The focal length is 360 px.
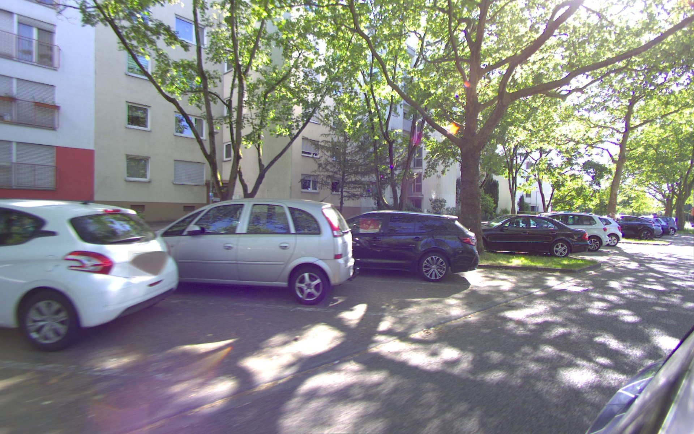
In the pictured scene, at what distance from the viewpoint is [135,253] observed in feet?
13.5

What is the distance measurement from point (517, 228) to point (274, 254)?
9.80 metres

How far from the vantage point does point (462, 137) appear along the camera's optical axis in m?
10.8

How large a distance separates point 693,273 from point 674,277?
1111mm

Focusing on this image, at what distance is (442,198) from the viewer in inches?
1487

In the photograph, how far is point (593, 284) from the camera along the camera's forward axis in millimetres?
7882

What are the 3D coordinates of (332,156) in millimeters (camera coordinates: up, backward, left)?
(4627, -30705, 848)

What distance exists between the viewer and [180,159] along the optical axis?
70.5ft

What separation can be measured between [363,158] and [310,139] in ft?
13.9

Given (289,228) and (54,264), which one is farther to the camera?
(289,228)

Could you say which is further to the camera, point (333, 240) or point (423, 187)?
point (423, 187)

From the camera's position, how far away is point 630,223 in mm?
22093

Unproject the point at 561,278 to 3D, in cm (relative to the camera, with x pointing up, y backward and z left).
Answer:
(-147, -838, -512)

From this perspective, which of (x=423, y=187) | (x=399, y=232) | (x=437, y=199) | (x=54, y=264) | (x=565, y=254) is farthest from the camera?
(x=423, y=187)

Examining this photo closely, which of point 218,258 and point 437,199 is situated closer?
point 218,258

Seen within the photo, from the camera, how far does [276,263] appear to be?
221 inches

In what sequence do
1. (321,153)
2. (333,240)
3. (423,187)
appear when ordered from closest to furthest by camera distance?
(333,240) → (321,153) → (423,187)

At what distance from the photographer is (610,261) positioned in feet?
38.1

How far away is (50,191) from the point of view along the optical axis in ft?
55.7

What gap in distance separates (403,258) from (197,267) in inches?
163

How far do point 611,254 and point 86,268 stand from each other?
16549mm

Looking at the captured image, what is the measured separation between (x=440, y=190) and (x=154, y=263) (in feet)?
118

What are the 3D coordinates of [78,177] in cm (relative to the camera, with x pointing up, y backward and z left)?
(166, -1778, 1308)
